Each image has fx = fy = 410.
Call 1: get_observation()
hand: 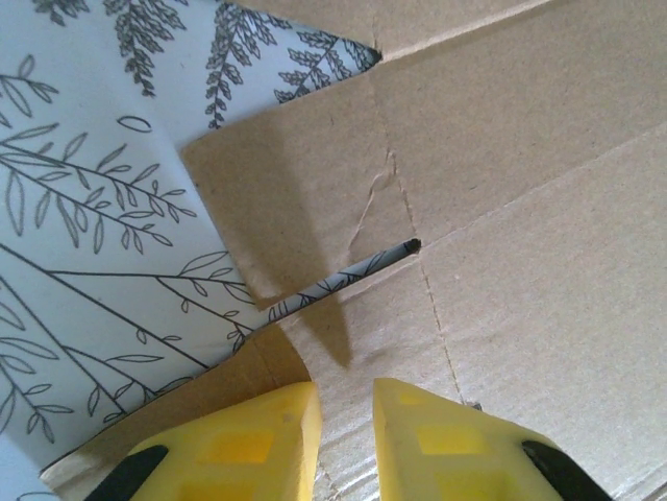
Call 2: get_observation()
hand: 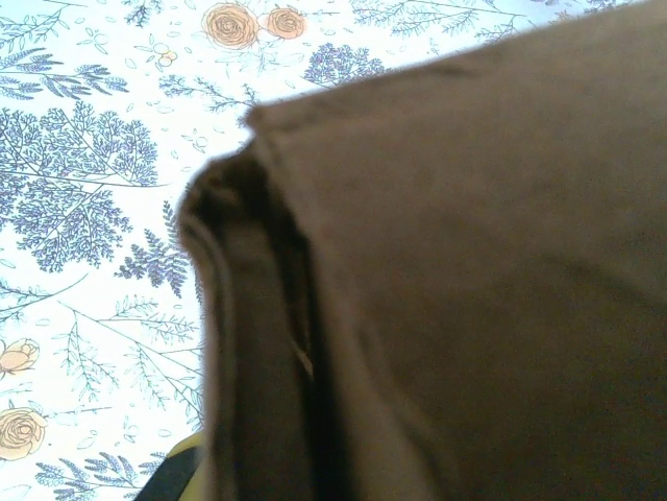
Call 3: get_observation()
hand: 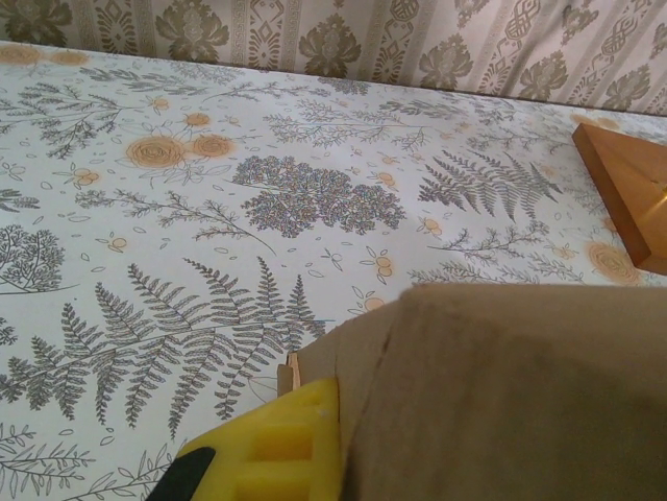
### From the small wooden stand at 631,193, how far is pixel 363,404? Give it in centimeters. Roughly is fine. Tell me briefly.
Roughly 41 cm.

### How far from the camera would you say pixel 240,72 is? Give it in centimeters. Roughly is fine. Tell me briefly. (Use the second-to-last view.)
It's roughly 29 cm from the lens.

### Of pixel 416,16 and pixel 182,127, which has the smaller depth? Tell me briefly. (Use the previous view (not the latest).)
Should be pixel 182,127.

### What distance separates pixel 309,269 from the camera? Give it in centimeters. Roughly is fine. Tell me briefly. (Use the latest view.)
Depth: 26 cm.

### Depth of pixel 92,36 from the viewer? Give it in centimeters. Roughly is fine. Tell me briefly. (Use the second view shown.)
It's roughly 26 cm from the lens.

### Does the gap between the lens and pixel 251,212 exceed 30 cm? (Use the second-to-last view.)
No

